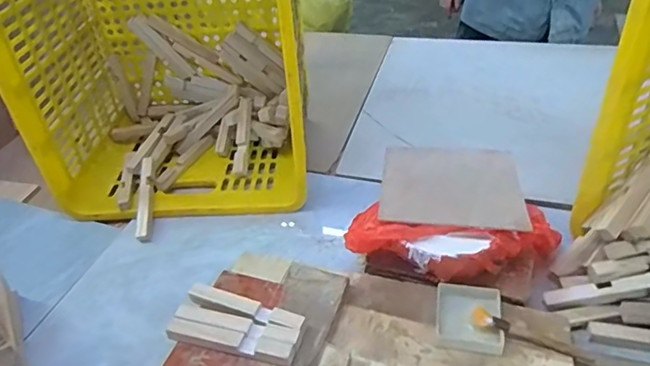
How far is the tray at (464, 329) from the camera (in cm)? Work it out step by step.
Edges: (470, 286), (470, 351)
True span ≈ 7.6 cm
Span in the image = 351 - 286 = 65 px
Focal length ≈ 500 px
Distance = focal length · true span / span in the image = 500 · 7.6 / 65 = 58.5 cm
